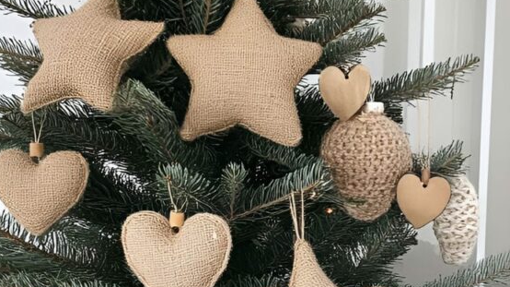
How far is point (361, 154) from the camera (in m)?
0.825
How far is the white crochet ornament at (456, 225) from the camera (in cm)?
90.4
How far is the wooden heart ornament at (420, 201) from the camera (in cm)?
83.7
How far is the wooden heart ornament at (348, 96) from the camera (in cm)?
82.3
